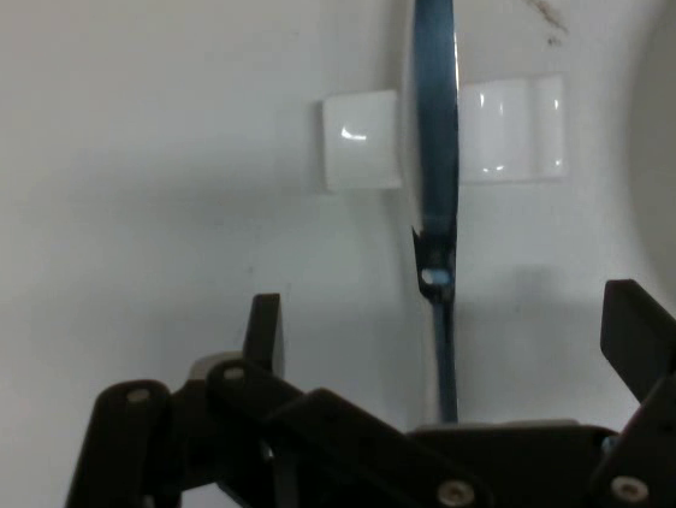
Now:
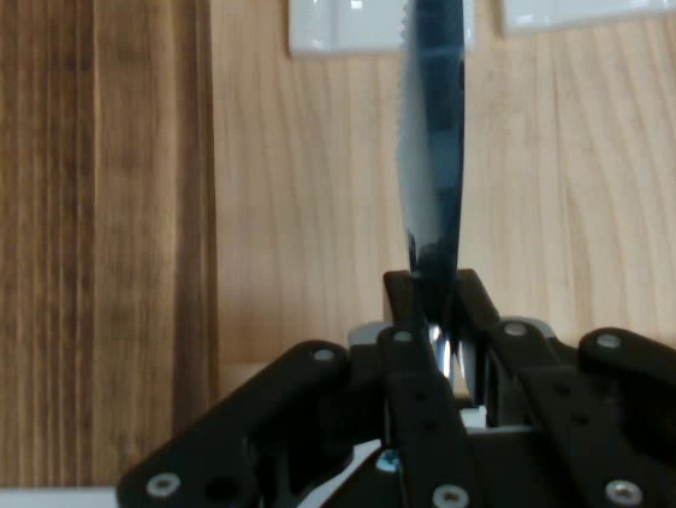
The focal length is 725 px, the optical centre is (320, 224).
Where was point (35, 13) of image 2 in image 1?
out of view
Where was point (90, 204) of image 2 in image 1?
out of view
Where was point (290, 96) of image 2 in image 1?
out of view
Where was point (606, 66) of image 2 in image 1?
out of view
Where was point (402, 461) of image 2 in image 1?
on the gripper
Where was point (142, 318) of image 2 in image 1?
out of view
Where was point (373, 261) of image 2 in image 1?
out of view
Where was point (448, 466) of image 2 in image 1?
on the gripper
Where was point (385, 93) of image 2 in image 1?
out of view
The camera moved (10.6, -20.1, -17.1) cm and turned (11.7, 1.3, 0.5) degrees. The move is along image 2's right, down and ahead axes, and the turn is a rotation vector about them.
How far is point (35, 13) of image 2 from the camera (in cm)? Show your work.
Same point in image 1: out of view, so can't triangulate
Estimated depth ≈ 33.4 cm
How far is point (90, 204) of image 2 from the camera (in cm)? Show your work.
Same point in image 1: out of view, so can't triangulate
Estimated depth ≈ 31.4 cm
